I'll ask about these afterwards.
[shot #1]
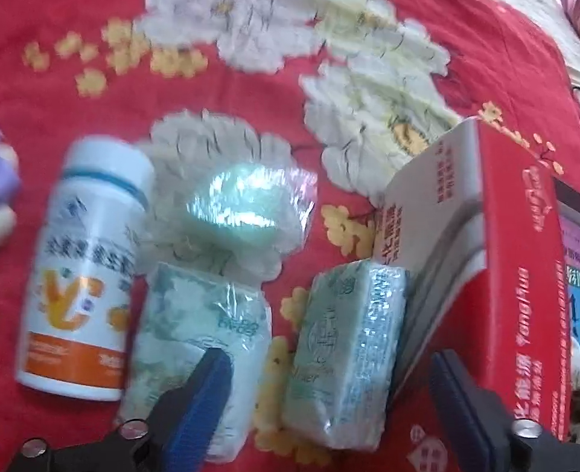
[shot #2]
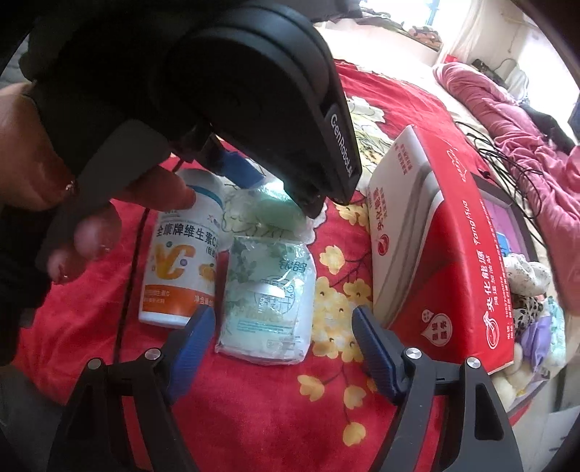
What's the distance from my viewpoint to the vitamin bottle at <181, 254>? Around 11.7 centimetres
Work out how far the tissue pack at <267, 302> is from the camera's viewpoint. Around 12.7 centimetres
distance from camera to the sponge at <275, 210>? Around 16.3 centimetres
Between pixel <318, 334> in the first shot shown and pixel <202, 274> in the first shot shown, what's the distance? Around 5.4 centimetres
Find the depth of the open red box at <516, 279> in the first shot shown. Around 12.2 centimetres
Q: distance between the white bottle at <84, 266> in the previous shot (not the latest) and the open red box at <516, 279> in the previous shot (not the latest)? Around 16.6 centimetres
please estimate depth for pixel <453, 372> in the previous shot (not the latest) Around 8.9 centimetres
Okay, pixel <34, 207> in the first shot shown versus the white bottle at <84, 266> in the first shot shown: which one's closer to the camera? The white bottle at <84, 266> in the first shot shown
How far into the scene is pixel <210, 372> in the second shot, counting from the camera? Around 11.8 centimetres
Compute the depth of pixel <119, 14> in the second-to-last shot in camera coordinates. Around 24.5 centimetres
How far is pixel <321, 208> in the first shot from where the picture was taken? Around 20.8 centimetres
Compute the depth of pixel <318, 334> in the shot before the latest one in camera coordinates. Around 14.9 centimetres
